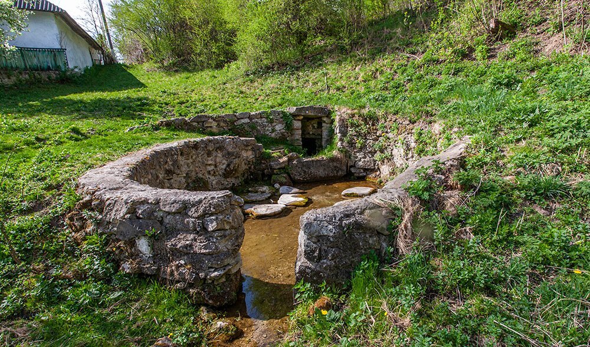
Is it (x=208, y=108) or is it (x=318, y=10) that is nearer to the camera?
(x=208, y=108)

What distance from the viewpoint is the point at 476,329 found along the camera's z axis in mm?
2303

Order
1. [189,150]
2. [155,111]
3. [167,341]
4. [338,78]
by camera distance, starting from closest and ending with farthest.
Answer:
[167,341], [189,150], [155,111], [338,78]

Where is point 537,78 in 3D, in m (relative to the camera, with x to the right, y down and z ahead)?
(5.29, -2.07, 6.16)

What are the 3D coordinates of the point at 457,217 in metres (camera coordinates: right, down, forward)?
(1.88, 0.50, 3.26)

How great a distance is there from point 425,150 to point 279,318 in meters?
5.23

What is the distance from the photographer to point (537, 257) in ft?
8.63

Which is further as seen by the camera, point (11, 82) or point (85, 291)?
point (11, 82)

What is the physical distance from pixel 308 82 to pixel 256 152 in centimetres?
577

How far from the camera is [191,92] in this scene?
13477mm

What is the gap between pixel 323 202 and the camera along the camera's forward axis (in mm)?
7230

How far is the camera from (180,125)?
30.3 feet

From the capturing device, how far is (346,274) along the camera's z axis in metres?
3.17

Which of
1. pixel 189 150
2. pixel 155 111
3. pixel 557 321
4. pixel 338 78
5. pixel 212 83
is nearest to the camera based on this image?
pixel 557 321

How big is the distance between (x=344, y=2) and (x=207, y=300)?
48.1ft

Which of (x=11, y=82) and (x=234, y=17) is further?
(x=234, y=17)

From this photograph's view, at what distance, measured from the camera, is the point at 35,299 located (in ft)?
9.78

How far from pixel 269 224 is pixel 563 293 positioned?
4.65 m

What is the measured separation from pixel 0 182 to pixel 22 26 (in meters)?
10.8

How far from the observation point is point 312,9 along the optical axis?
14.1 meters

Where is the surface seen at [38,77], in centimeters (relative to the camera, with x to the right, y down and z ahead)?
(-1288, -483, 1420)

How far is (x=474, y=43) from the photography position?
30.3 feet

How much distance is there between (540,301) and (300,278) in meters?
2.19
